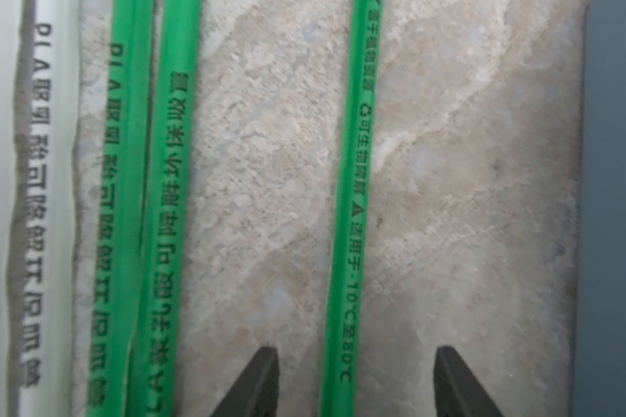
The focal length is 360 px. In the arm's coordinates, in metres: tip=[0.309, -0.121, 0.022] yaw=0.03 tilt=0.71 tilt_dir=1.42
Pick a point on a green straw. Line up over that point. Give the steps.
Green straw: at (117, 267)
Going straight down, the gripper lands at: (356, 353)
Error right in the picture ≈ -0.065 m
Error up in the picture ≈ 0.022 m
Picture right, in the arm's axes = (cos(yaw), sin(yaw)) = (cos(0.03), sin(0.03)) = (1.000, 0.030)
Picture up, in the arm's axes = (-sin(yaw), cos(yaw)) = (-0.030, 1.000)
Move = error right × picture right + error up × picture up = -0.065 × (1.000, 0.030) + 0.022 × (-0.030, 1.000) = (-0.066, 0.020) m
Goal = tip + move = (0.309, -0.121) + (-0.066, 0.020) = (0.243, -0.101) m
Distance to move = √((-0.066)² + 0.020²) = 0.069 m
Already lined up (within 0.02 m)? 0.069 ≥ 0.02, so no
